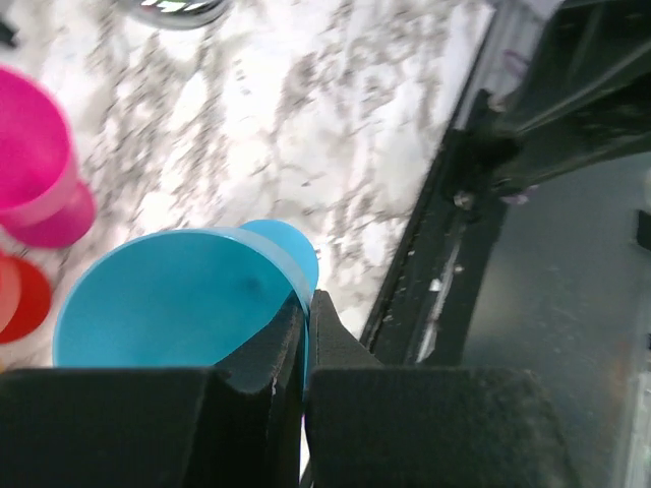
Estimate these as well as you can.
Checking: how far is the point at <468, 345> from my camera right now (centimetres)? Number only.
52.6

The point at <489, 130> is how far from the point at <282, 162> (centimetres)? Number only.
29.0

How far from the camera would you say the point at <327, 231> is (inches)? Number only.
18.3

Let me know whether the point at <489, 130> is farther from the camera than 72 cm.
No.

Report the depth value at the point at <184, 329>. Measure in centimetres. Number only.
16.9

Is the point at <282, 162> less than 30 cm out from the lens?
No.

